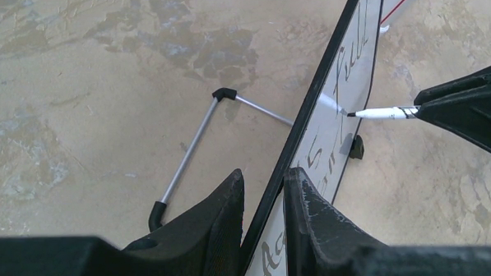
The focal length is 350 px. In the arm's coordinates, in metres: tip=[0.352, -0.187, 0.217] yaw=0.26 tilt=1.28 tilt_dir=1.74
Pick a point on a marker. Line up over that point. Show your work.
Marker: at (392, 112)
Where the gripper would land: (269, 173)
Offset right in the image ~ 0.115 m
Offset up in the image ~ 0.073 m
Image right, in the arm's axes = (cos(yaw), sin(yaw)) = (cos(0.26), sin(0.26)) = (0.966, 0.257)
Image up, in the arm's axes = (-sin(yaw), cos(yaw)) = (-0.257, 0.966)
Move = offset right * image right + offset up * image up = 0.115 * (0.966, 0.257) + 0.073 * (-0.257, 0.966) = (0.092, 0.100) m
New position = tip + move = (0.352, -0.187) + (0.092, 0.100) = (0.444, -0.087) m
Distance to move = sqrt(0.092**2 + 0.100**2) = 0.136 m
Lined up already (within 0.02 m)? 0.136 >= 0.02, so no
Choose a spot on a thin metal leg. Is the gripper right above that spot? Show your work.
Thin metal leg: at (269, 112)
Where the gripper would land: (269, 173)
Offset right in the image ~ 0.050 m
Offset up in the image ~ 0.120 m
Image right, in the arm's axes = (cos(yaw), sin(yaw)) = (cos(0.26), sin(0.26)) = (0.966, 0.257)
Image up, in the arm's axes = (-sin(yaw), cos(yaw)) = (-0.257, 0.966)
Move = offset right * image right + offset up * image up = 0.050 * (0.966, 0.257) + 0.120 * (-0.257, 0.966) = (0.017, 0.129) m
New position = tip + move = (0.352, -0.187) + (0.017, 0.129) = (0.369, -0.058) m
Distance to move = sqrt(0.017**2 + 0.129**2) = 0.130 m
Lined up (within 0.02 m)? 0.130 >= 0.02, so no
